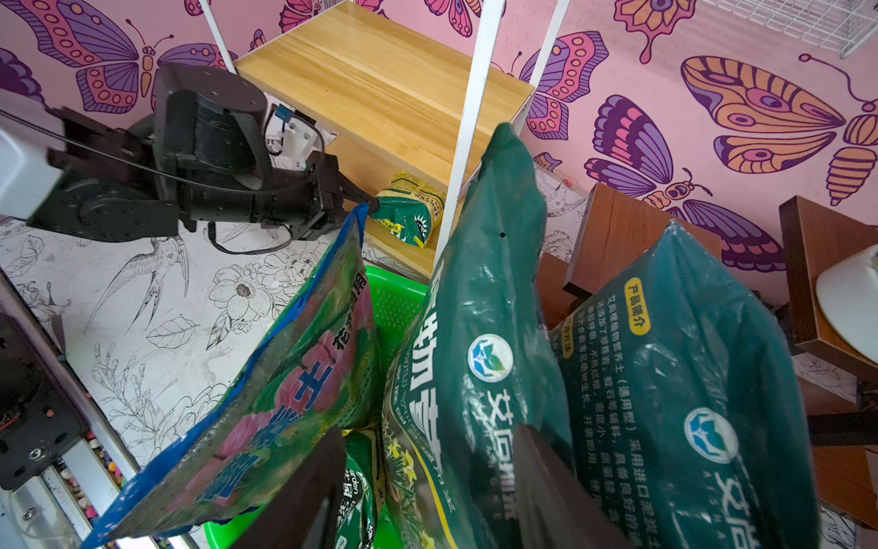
Query: the green basket near 398,294 less than 50 cm from the end effector fingertips
Result: yes
